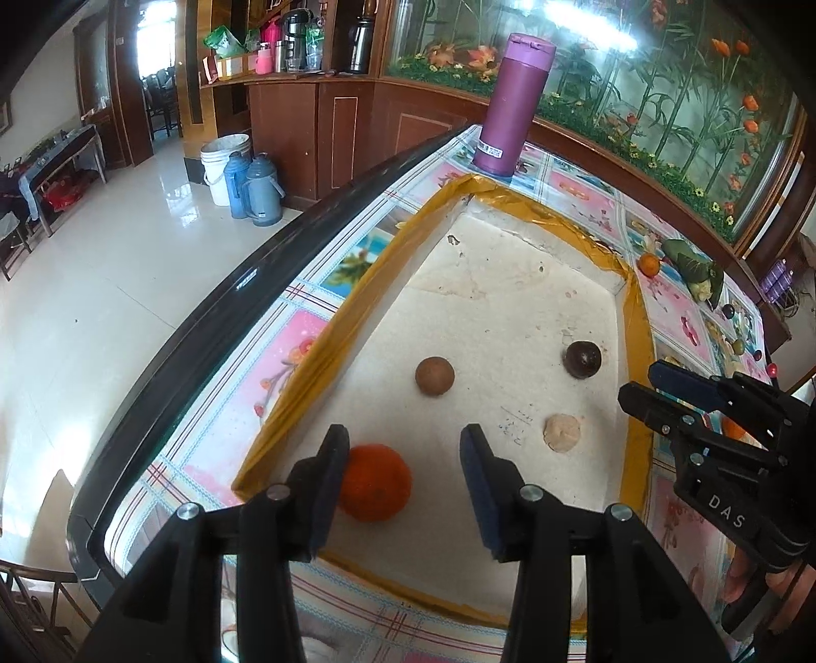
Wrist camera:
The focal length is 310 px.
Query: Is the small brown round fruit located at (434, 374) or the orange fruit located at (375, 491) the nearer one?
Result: the orange fruit
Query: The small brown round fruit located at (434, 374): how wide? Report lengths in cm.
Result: approximately 2.0cm
